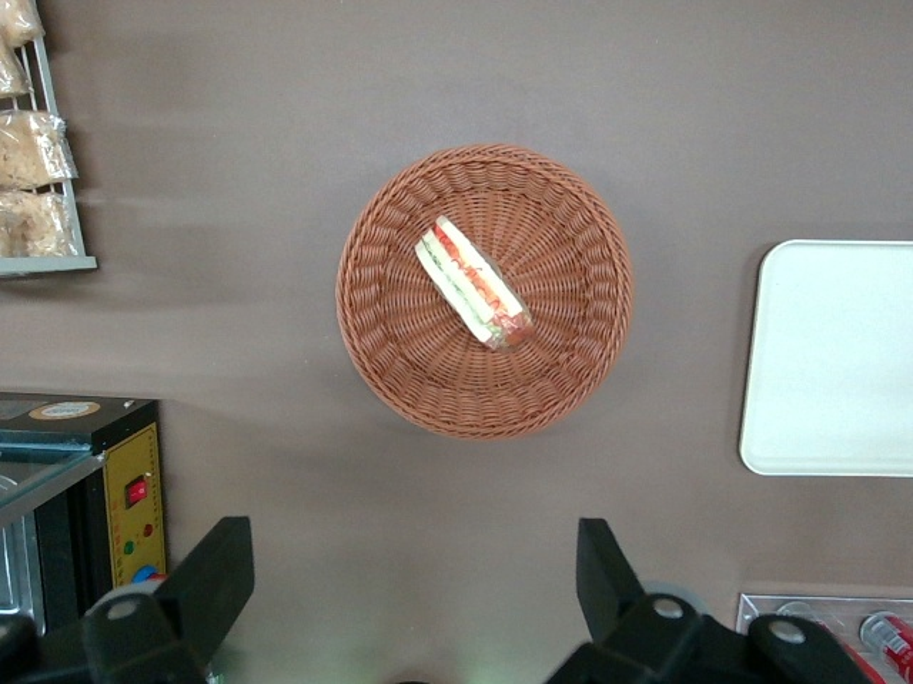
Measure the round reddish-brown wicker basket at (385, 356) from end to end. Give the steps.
Physical size ≈ 28.9 cm
Opposite edges: (380, 396), (588, 188)
Size in pixels = √((588 − 380)² + (396 − 188)²) = 294 px
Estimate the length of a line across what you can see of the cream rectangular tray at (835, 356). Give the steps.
Physical size ≈ 26.6 cm
Opposite edges: (825, 474), (829, 241)
Size in pixels = √((829 − 825)² + (474 − 241)²) = 233 px
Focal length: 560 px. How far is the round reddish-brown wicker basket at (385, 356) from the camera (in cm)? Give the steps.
Distance from the camera = focal length × physical size ÷ size in pixels = 560 × 28.9 ÷ 294 = 55.0 cm
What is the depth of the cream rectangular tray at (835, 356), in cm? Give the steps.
Distance from the camera = focal length × physical size ÷ size in pixels = 560 × 26.6 ÷ 233 = 63.9 cm
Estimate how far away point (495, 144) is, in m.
0.518
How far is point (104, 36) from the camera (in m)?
0.557
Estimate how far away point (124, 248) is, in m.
0.597
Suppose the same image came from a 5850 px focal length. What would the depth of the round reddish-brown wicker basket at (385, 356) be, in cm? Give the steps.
Distance from the camera = focal length × physical size ÷ size in pixels = 5850 × 28.9 ÷ 294 = 575.1 cm
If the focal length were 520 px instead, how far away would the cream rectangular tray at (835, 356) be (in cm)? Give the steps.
Distance from the camera = focal length × physical size ÷ size in pixels = 520 × 26.6 ÷ 233 = 59.4 cm
